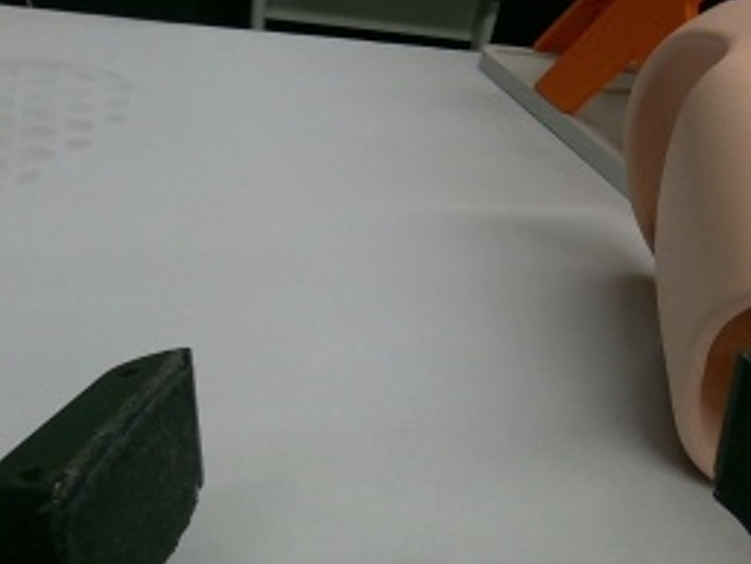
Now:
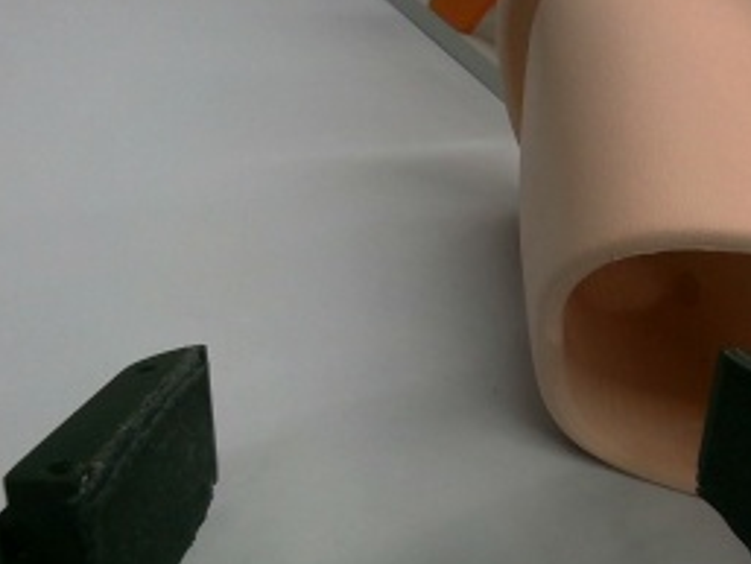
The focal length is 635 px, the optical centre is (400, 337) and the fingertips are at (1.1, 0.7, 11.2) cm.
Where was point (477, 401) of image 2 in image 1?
[602, 427]
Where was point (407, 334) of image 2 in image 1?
[537, 365]
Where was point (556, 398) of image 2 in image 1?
[688, 427]
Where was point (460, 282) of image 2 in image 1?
[581, 326]
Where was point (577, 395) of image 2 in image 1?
[706, 426]
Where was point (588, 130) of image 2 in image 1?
[740, 198]
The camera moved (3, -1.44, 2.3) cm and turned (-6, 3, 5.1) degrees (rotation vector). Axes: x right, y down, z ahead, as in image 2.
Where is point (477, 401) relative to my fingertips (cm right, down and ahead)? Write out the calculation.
Match in image 1: (602, 427)
Lens distortion: small
Without the rotation = (602, 427) rotated by (6, -3, -5.1) degrees = (569, 343)
Shift in x = 569 − 477 = 92 px
Pixels from centre = 569 − 400 = 169 px
Depth = (focal length × move right − pixels from centre × move ahead) ÷ shift = (635 × 3 − 169 × 2.3) ÷ 92 = (1905 − 388.7) ÷ 92 = 1516.3 ÷ 92 = 16.5 cm
Right of the camera = (x − centre x) × depth ÷ focal length = (477 − 400) × 16.5 ÷ 635 = 2.0 cm
Down from the camera = (y − centre y) × depth ÷ focal length = (401 − 337) × 16.5 ÷ 635 = 1.7 cm
From the fingertips = (right, down, depth) − fingertips = (2.0, 1.7, 16.5) − (1.1, 0.7, 11.2) = (0.9, 1.0, 5.3) cm
Is that point where the fingertips would close? no
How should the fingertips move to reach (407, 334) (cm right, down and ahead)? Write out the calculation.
Match in image 1: (537, 365)
Lens distortion: small
Without the rotation = (537, 365) rotated by (6, -3, -5.1) degrees = (502, 288)
Shift in x = 502 − 407 = 95 px
Pixels from centre = 502 − 400 = 102 px
Depth = (focal length × move right − pixels from centre × move ahead) ÷ shift = (635 × 3 − 102 × 2.3) ÷ 95 = (1905 − 234.6) ÷ 95 = 1670.4 ÷ 95 = 17.6 cm
Right of the camera = (x − centre x) × depth ÷ focal length = (407 − 400) × 17.6 ÷ 635 = 0.2 cm
Down from the camera = (y − centre y) × depth ÷ focal length = (334 − 337) × 17.6 ÷ 635 = -0.1 cm
From the fingertips = (right, down, depth) − fingertips = (0.2, -0.1, 17.6) − (1.1, 0.7, 11.2) = (-0.9, -0.8, 6.4) cm
Is that point where the fingertips would close? no
